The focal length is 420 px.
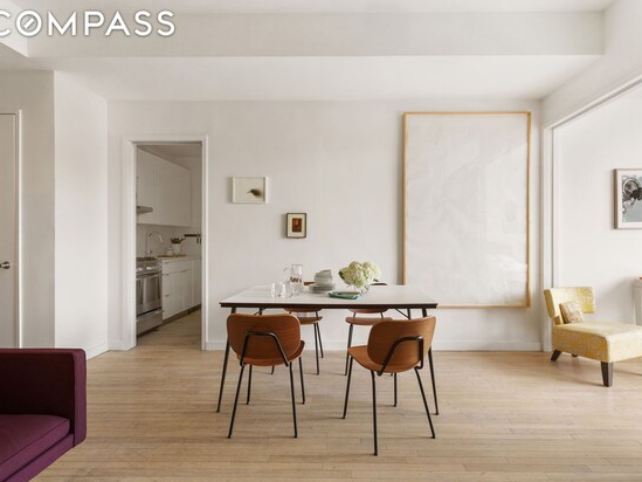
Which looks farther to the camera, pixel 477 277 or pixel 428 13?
pixel 477 277

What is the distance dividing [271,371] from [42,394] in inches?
81.7

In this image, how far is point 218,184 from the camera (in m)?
4.53

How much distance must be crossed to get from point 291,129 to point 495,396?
315 centimetres

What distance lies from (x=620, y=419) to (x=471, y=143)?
2763 mm

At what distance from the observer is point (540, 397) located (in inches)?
124

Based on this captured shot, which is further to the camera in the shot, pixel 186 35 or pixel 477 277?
pixel 477 277

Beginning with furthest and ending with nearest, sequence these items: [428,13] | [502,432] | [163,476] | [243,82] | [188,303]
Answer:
[188,303] > [243,82] > [428,13] > [502,432] > [163,476]

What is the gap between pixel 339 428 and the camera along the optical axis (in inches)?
105

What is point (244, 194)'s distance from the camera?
14.8ft

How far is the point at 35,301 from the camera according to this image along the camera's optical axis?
149 inches

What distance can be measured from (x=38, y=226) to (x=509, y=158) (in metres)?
4.51

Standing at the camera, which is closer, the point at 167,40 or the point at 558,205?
the point at 167,40

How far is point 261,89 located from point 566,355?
406 centimetres

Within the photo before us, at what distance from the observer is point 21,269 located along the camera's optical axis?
3.77 meters

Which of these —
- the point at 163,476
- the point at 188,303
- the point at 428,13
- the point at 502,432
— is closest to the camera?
the point at 163,476

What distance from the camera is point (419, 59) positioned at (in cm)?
336

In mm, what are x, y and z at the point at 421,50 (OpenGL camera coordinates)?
(800, 1509, -3319)

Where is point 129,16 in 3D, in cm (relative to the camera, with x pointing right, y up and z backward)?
(-152, 178, -341)

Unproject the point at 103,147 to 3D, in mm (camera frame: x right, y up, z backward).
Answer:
(-2269, 974, -4526)

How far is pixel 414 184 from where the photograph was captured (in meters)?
4.39

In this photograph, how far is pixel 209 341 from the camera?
4.55 m

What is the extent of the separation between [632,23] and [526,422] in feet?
9.37
